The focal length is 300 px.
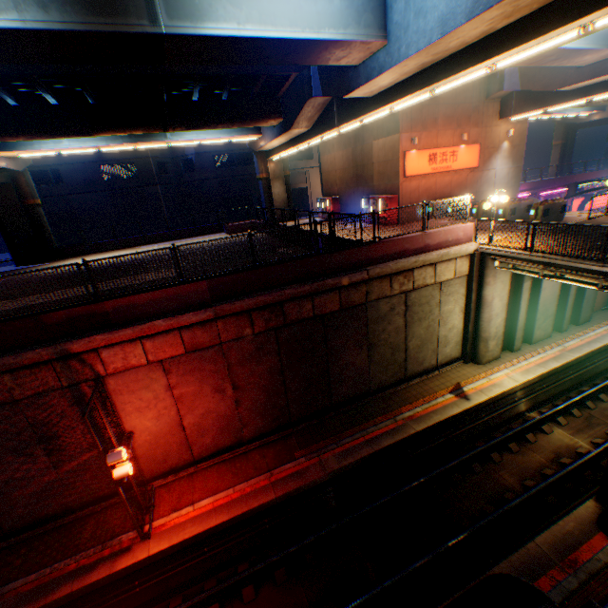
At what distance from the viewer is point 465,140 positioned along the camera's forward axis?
21422mm

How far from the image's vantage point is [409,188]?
21391 millimetres

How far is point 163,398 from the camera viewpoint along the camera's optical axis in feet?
35.0

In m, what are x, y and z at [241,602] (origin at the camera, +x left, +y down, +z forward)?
(1.80, 8.63, 8.78)

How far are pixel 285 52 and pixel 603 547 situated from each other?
1721cm

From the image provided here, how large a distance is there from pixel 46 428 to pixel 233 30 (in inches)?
520

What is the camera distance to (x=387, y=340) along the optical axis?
1384 cm

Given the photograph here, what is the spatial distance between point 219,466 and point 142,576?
361 cm

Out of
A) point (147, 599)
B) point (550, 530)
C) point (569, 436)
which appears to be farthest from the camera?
point (569, 436)

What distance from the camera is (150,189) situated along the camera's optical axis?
36.4 metres

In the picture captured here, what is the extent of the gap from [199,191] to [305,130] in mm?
23631

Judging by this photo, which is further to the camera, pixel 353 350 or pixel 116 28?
pixel 353 350

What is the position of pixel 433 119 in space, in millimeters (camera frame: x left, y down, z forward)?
(-8738, -12451, 20484)

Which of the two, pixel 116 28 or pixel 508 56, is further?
pixel 508 56

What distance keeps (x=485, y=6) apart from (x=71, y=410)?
15929mm

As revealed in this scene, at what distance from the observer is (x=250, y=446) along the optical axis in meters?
12.5

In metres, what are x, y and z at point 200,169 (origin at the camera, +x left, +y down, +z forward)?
(12.83, -16.73, 37.84)

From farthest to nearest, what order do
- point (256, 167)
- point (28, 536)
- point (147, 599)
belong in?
point (256, 167) > point (28, 536) > point (147, 599)

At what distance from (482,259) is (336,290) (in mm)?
7335

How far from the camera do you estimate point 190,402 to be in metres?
11.1

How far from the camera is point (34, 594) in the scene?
8523 mm

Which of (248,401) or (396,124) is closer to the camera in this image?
(248,401)

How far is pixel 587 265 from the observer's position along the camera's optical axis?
10227mm
